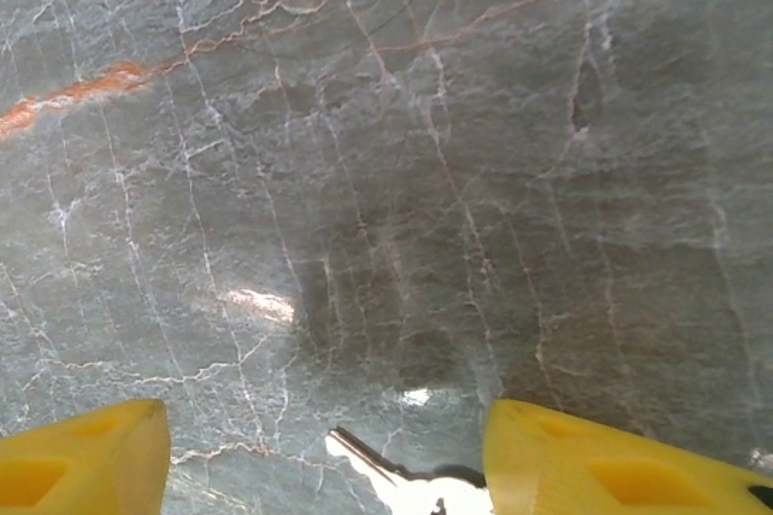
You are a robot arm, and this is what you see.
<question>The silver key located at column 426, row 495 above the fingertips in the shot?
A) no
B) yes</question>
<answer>A</answer>
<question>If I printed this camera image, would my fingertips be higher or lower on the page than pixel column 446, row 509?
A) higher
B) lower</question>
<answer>A</answer>
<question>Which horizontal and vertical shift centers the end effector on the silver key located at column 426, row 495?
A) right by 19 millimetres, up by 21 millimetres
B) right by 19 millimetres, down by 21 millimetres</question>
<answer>B</answer>
